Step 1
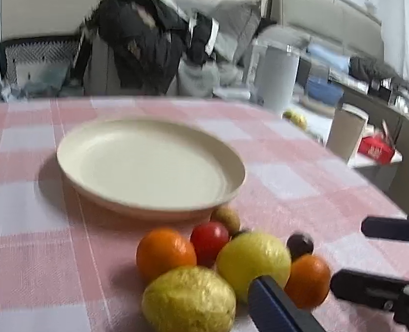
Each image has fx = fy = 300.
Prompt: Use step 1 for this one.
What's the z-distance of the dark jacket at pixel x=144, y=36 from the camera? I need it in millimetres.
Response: 1279 millimetres

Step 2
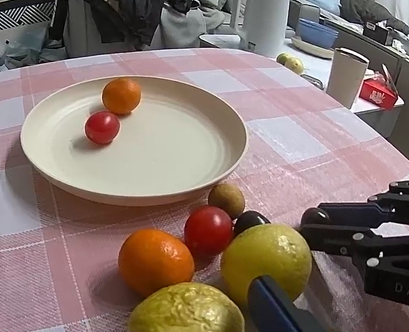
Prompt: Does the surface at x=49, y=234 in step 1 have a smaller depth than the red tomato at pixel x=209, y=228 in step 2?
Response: no

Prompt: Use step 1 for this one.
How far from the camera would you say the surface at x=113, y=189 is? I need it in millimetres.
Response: 332 millimetres

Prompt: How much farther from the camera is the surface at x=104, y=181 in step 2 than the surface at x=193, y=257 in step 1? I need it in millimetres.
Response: 38 millimetres

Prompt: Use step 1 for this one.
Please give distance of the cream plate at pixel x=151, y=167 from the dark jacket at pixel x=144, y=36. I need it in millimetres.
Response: 1082 millimetres

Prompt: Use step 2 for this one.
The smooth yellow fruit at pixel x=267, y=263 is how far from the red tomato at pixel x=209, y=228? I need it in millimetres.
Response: 53 millimetres

